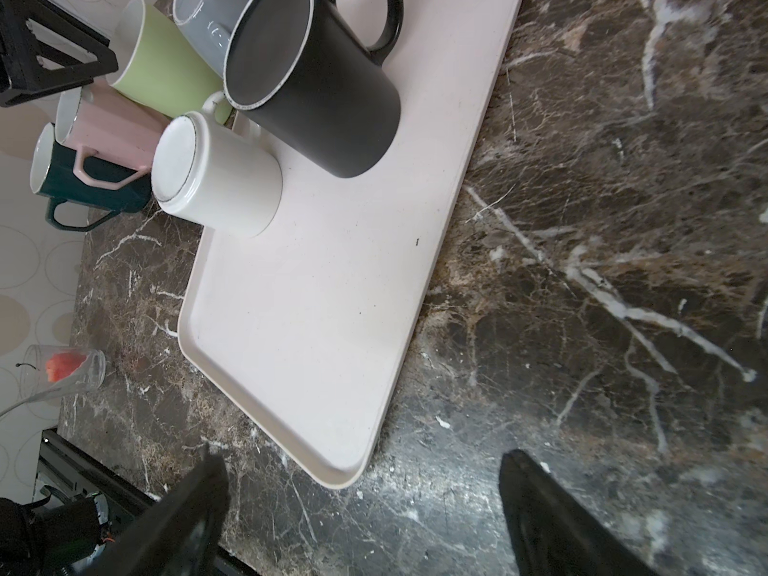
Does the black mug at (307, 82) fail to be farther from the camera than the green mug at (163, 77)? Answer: Yes.
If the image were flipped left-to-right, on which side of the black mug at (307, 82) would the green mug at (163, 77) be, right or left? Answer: Right.
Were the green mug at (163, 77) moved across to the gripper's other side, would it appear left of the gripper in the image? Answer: No.
